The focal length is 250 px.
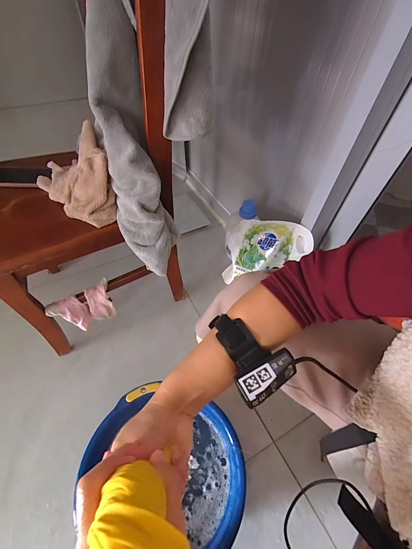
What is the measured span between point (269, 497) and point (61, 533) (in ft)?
1.520

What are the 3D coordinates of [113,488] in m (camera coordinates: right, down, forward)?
(-0.061, 0.142, 0.166)

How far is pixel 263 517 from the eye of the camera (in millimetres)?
571

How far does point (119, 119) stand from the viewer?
1.416ft

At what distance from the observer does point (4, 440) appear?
0.622 metres

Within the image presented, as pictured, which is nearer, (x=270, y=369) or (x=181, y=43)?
(x=270, y=369)

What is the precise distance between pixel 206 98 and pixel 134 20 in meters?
0.138

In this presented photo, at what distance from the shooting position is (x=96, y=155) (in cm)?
51.9

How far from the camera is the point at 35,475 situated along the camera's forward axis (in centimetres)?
58.8

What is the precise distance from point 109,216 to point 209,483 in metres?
0.616

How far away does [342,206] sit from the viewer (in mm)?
719

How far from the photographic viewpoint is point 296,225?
2.458ft

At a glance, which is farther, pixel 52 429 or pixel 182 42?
pixel 52 429

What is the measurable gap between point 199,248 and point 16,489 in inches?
34.75

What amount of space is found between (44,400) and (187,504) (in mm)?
461

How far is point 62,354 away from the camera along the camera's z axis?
2.533ft

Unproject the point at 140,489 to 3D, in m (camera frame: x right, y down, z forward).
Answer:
(-0.043, 0.140, 0.163)

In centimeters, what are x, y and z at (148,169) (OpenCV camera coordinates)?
(-10.8, -19.6, 46.6)

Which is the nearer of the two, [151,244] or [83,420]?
[151,244]

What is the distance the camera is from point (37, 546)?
20.63 inches

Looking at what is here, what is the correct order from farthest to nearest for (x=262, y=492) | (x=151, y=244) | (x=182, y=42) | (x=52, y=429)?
(x=52, y=429), (x=262, y=492), (x=151, y=244), (x=182, y=42)

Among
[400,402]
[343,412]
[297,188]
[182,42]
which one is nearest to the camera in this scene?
[400,402]

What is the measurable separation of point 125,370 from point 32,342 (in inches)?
12.84
